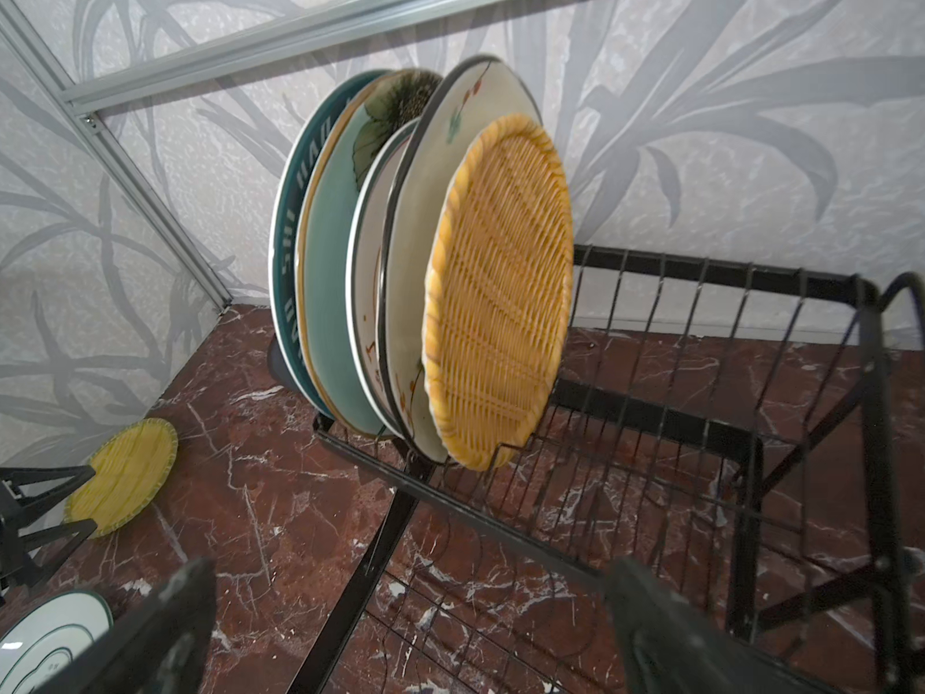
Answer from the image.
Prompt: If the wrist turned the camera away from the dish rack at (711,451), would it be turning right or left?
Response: left

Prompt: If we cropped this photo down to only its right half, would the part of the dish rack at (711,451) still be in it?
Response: yes

